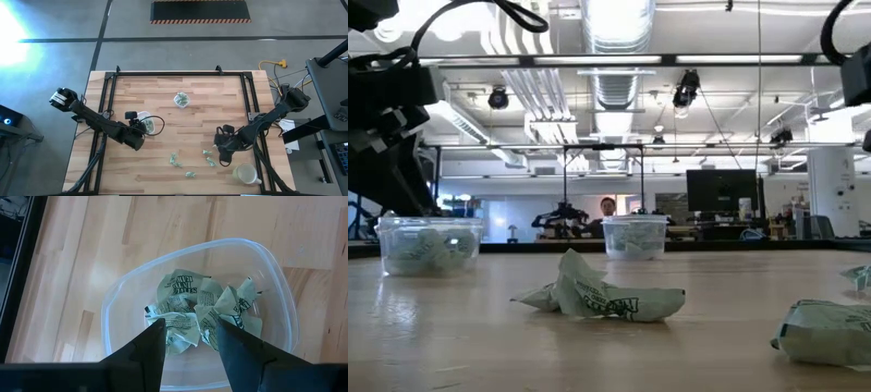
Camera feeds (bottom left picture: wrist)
- Is distance camera to pixel (127, 278) smaller than 50 centimetres? Return JSON.
- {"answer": true}
- the depth at pixel (222, 331) in centimeters? Return JSON.
- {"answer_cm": 9.4}
- Tell me how far into the scene pixel (271, 325) sits, measured from the camera. Give it in centimeters. Return JSON.
- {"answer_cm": 14.0}
- Where along the depth axis is pixel (203, 309), counting from the camera in centimeters? Return JSON.
- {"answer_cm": 13.5}
- How far do you reckon pixel (222, 331) is from pixel (203, 309) in centimeters? Return JSON.
- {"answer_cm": 4.2}
- How far from pixel (46, 300) is pixel (130, 348) in centimeters? Return JSON.
- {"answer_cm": 29.5}
- Does the camera see pixel (118, 270) at a greater distance than pixel (46, 300)? Return JSON.
- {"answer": false}
- Depth of pixel (130, 348) from the viewer in centimeters? Return JSON.
- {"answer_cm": 6.8}
